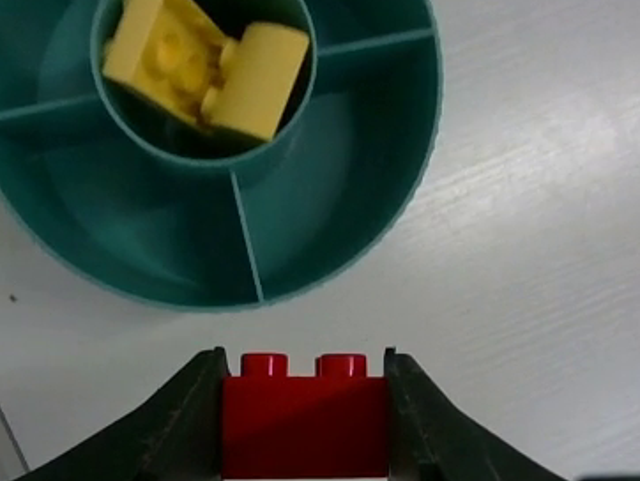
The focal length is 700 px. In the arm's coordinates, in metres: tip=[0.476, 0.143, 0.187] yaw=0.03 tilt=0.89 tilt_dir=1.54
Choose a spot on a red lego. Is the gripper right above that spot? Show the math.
Red lego: pixel (290, 427)
Going straight down, the gripper lands at: (307, 371)
Error right in the picture: about -0.004 m
Error up in the picture: about -0.009 m
Picture right, in the arm's axes = (cos(yaw), sin(yaw)) = (cos(0.03), sin(0.03)) = (1.000, 0.030)
Picture up, in the arm's axes = (-sin(yaw), cos(yaw)) = (-0.030, 1.000)
Move = error right * picture right + error up * picture up = -0.004 * (1.000, 0.030) + (-0.009) * (-0.030, 1.000) = (-0.004, -0.009) m
Goal = tip + move = (0.476, 0.143) + (-0.004, -0.009) = (0.472, 0.134) m
Distance to move = sqrt((-0.004)^2 + (-0.009)^2) = 0.010 m
Lined up (within 0.02 m)? 0.010 < 0.02, so yes
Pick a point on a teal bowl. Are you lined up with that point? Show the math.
Teal bowl: pixel (174, 221)
Going straight down, the gripper lands at: (307, 371)
Error right in the picture: about -0.049 m
Error up in the picture: about 0.046 m
Picture right, in the arm's axes = (cos(yaw), sin(yaw)) = (cos(0.03), sin(0.03)) = (1.000, 0.030)
Picture up, in the arm's axes = (-sin(yaw), cos(yaw)) = (-0.030, 1.000)
Move = error right * picture right + error up * picture up = -0.049 * (1.000, 0.030) + 0.046 * (-0.030, 1.000) = (-0.050, 0.045) m
Goal = tip + move = (0.476, 0.143) + (-0.050, 0.045) = (0.426, 0.188) m
Distance to move = sqrt((-0.050)^2 + 0.045^2) = 0.067 m
Lined up (within 0.02 m)? 0.067 >= 0.02, so no
